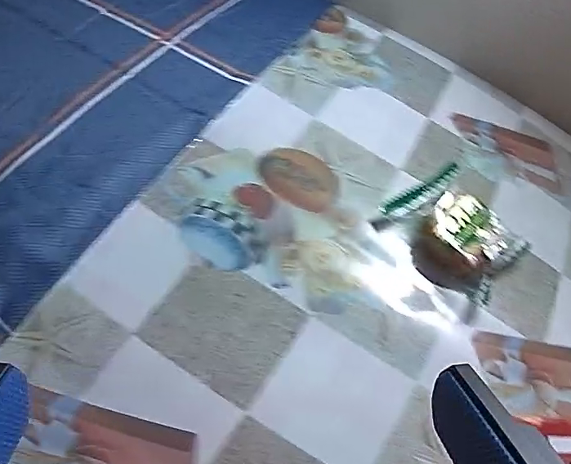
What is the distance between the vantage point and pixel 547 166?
356 mm

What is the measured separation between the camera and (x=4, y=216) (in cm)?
25.2

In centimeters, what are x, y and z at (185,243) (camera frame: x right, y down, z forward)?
(-5.3, 0.6, 26.6)

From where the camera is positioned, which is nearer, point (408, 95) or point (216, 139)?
point (216, 139)

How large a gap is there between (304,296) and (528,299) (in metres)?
0.146

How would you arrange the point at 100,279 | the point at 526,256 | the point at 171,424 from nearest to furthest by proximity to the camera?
the point at 171,424, the point at 100,279, the point at 526,256

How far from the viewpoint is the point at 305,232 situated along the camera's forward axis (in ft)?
0.925

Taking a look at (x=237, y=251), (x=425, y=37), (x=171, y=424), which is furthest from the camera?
(x=425, y=37)

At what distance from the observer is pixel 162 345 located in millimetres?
233

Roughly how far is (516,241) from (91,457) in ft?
0.879

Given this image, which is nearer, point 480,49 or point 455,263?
point 455,263

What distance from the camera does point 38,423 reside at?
201 millimetres

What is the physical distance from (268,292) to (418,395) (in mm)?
96

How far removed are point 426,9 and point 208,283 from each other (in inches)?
11.50

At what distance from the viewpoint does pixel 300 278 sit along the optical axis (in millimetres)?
267

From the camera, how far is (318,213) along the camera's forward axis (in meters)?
0.291

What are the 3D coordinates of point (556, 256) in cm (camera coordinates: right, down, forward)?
(18.7, 1.7, 31.0)

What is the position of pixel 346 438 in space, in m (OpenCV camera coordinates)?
(0.031, 0.099, 0.226)

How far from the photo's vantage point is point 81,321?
0.231 meters

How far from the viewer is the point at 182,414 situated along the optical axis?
218 millimetres

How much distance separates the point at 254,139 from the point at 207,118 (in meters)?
0.034

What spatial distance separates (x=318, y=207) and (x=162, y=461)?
6.48 inches

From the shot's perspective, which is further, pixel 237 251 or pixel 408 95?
pixel 408 95
